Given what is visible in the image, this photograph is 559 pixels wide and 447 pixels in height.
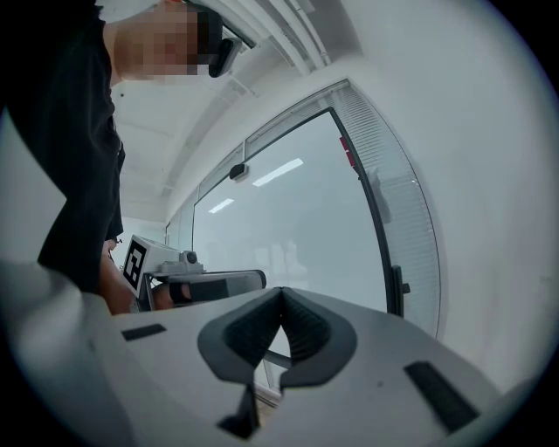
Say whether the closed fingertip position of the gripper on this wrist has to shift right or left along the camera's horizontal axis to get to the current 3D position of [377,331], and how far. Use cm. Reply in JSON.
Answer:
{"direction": "right", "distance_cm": 5.1}

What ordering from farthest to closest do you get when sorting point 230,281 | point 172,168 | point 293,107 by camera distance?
1. point 172,168
2. point 293,107
3. point 230,281

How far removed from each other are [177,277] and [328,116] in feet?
2.069

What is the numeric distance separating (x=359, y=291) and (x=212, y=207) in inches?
35.11

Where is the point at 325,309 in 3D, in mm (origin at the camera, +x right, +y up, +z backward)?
(26, -51, -67)

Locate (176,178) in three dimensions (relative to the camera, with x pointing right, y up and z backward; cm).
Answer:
(-286.6, 122.3, -297.8)

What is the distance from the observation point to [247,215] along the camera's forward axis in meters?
0.591

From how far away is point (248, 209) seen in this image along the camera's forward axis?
0.595 meters

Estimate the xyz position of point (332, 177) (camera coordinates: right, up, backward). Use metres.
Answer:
(0.159, 0.141, -0.384)

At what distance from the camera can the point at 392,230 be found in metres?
0.498

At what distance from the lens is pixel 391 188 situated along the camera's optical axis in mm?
518

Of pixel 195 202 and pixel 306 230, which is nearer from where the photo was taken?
pixel 306 230

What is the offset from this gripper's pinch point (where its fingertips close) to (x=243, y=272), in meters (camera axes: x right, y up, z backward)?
(-0.033, 0.001, -0.024)

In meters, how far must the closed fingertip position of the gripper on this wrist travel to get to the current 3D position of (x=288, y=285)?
0.351

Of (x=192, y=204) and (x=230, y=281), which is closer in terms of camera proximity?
(x=230, y=281)

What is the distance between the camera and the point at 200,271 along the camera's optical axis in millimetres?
175

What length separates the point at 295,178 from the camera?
46.4 cm

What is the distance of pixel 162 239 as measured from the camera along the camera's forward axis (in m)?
3.471

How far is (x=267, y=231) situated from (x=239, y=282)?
15.10 inches

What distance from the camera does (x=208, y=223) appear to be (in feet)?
2.722

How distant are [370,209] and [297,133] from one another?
0.419m

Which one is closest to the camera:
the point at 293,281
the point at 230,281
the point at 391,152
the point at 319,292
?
the point at 230,281

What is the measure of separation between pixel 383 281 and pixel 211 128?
311.9 centimetres

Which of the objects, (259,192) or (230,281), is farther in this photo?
(259,192)

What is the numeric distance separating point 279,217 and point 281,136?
1.240 feet

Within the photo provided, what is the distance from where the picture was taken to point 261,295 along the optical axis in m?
0.093

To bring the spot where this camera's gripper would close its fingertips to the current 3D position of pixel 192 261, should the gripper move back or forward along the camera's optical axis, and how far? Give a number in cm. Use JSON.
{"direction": "forward", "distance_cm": 6.6}
